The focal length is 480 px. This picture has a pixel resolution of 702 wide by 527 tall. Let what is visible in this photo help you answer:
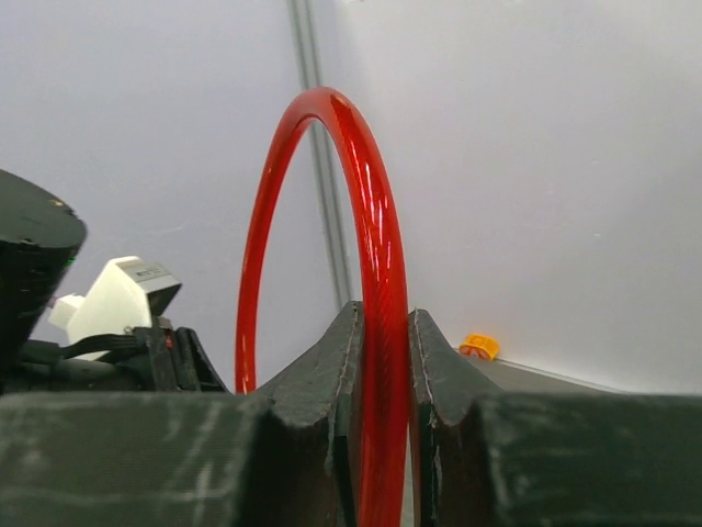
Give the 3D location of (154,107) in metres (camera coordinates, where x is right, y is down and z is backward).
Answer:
(-0.263, -0.211, -0.665)

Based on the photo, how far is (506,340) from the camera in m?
0.791

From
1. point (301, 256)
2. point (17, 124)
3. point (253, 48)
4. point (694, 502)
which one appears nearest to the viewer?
point (694, 502)

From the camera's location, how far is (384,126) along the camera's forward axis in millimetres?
805

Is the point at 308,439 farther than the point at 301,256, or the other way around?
the point at 301,256

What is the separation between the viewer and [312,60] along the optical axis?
0.842 m

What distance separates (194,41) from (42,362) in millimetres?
608

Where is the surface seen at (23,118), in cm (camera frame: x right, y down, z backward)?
(-36.1, -16.1, -56.0)

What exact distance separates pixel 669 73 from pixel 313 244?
633mm

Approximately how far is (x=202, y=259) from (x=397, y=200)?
1.111 feet

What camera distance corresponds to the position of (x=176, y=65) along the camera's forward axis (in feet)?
2.228

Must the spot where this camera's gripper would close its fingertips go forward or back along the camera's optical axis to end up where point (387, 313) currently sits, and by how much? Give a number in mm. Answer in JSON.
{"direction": "back", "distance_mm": 25}

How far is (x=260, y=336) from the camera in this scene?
862mm

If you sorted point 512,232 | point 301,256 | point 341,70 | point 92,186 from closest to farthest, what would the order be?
point 92,186 < point 512,232 < point 341,70 < point 301,256

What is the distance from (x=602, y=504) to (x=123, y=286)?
0.292m

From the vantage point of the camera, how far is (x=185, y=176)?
71.2cm

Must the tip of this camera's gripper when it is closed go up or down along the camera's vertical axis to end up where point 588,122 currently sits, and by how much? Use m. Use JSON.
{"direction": "up", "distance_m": 0.203}

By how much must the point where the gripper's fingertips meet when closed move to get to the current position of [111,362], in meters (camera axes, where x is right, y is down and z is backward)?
(-0.132, 0.033, -0.101)

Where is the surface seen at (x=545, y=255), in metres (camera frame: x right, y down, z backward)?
(0.296, -0.012, -0.693)

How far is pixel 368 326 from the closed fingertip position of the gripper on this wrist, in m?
0.024

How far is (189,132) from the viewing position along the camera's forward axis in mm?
707

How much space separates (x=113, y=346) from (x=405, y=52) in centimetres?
64.4

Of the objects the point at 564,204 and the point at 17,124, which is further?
the point at 564,204

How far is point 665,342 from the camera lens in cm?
62.0

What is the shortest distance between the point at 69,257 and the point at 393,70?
0.683m

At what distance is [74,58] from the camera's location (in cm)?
58.7
